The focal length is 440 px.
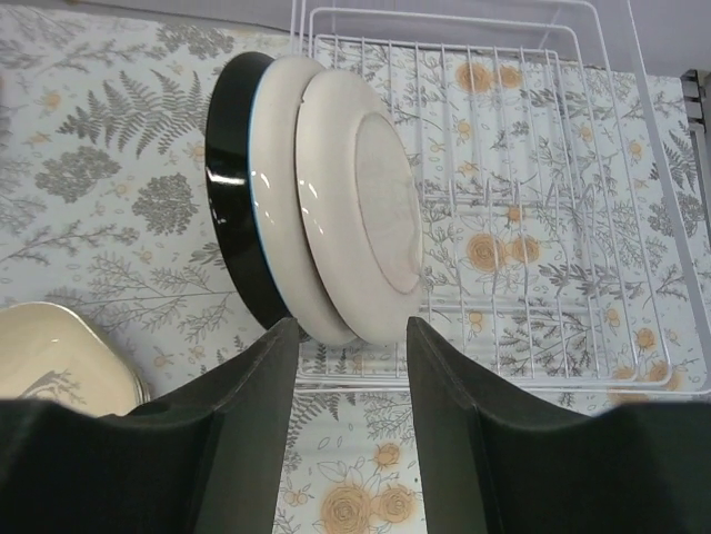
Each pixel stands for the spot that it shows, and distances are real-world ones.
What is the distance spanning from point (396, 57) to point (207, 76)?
0.204 metres

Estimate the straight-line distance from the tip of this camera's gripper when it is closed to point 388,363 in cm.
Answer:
25.2

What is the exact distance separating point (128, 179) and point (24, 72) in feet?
0.529

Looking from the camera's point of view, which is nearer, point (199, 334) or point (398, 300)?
point (398, 300)

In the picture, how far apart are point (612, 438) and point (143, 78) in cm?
51.8

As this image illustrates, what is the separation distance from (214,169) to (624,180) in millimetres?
438

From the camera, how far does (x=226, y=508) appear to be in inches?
2.84

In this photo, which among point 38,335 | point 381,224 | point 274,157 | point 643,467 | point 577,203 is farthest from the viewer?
point 577,203

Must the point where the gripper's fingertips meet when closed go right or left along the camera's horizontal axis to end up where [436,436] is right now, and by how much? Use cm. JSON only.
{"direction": "right", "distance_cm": 1.9}

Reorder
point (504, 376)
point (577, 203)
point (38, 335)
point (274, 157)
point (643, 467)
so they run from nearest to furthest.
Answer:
point (643, 467) < point (274, 157) < point (38, 335) < point (504, 376) < point (577, 203)

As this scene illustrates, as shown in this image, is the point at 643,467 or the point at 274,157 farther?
the point at 274,157

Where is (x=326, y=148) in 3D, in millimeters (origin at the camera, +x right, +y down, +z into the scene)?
(-17, -70, 247)

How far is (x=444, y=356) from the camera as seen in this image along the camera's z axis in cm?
10.7

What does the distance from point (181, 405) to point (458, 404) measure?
1.93 inches

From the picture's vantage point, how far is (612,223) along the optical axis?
1.473 feet

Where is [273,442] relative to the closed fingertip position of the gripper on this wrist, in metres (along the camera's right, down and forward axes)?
(-0.019, 0.023, -0.042)

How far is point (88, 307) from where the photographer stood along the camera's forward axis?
0.379m

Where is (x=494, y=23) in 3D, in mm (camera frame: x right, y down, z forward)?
(150, -268, 468)

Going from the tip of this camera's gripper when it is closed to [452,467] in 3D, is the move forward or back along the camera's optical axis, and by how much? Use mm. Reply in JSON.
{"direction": "back", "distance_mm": 68}

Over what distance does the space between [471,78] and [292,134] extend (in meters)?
0.318

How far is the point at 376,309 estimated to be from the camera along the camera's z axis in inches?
10.81

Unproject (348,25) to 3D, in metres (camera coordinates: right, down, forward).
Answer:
(-0.008, -0.267, 0.469)

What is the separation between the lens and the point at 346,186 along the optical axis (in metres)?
0.251

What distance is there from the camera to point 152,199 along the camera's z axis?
411 mm

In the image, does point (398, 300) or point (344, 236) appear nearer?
point (344, 236)

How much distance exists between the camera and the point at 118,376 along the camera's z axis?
339mm

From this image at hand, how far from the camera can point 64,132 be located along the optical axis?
420 millimetres
